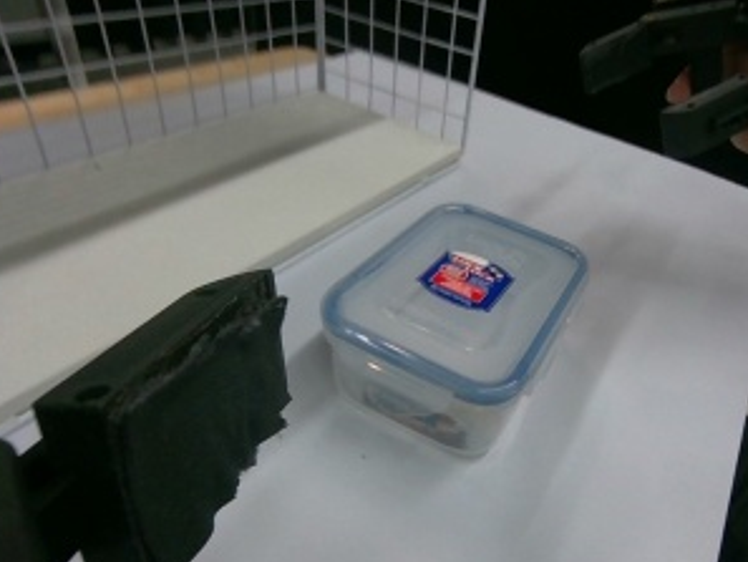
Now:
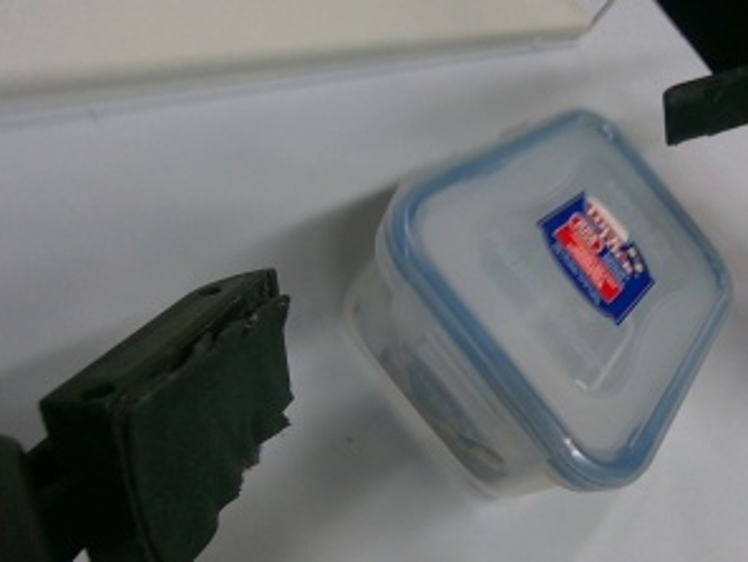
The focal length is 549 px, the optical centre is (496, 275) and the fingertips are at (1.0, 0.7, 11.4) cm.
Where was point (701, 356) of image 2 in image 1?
[569, 303]
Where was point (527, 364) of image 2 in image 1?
[427, 351]
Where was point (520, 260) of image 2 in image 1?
[409, 303]
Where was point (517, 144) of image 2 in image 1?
[395, 244]
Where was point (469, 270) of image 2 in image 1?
[377, 319]
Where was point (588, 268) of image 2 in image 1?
[459, 289]
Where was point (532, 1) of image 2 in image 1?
[413, 154]
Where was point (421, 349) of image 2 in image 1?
[371, 374]
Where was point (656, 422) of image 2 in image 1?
[534, 352]
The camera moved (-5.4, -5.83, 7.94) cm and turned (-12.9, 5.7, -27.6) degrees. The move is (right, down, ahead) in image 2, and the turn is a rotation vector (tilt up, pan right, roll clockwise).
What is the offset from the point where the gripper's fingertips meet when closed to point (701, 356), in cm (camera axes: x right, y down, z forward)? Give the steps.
In image 1: (569, 303)
Lens distortion: small
With the camera's turn undone = (569, 303) rotated by (12.9, -5.7, 27.6) degrees = (524, 201)
Shift in x = 524 − 701 = -177 px
Pixels from centre = 524 − 496 = 28 px
Depth = (focal length × move right − pixels from centre × move ahead) / shift = (549 × (-5.4) − 28 × 7.94) / (-177) = (-2964.6 − 222.32) / (-177) = -3186.92 / (-177) = 18.0 cm
Right of the camera = (x − centre x) × depth / focal length = (701 − 496) × 18.0 / 549 = 6.7 cm
Down from the camera = (y − centre y) × depth / focal length = (356 − 275) × 18.0 / 549 = 2.7 cm
From the fingertips = (right, down, depth) − fingertips = (6.7, 2.7, 18.0) − (1.0, 0.7, 11.4) = (5.7, 2.0, 6.6) cm
Between the fingers? no
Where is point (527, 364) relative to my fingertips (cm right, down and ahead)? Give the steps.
In image 1: (427, 351)
Lens distortion: small
With the camera's turn undone = (427, 351) rotated by (12.9, -5.7, 27.6) degrees = (374, 177)
Shift in y = 177 − 364 = -187 px
Pixels from centre = 177 − 275 = -98 px
Depth = (focal length × move down − pixels from centre × move ahead) / shift = (549 × (-5.83) − (-98) × 7.94) / (-187) = (-3200.67 − (-778.12)) / (-187) = -2422.55 / (-187) = 13.0 cm
Right of the camera = (x − centre x) × depth / focal length = (527 − 496) × 13.0 / 549 = 0.7 cm
Down from the camera = (y − centre y) × depth / focal length = (364 − 275) × 13.0 / 549 = 2.1 cm
From the fingertips = (right, down, depth) − fingertips = (0.7, 2.1, 13.0) − (1.0, 0.7, 11.4) = (-0.3, 1.4, 1.6) cm
Between the fingers? maybe
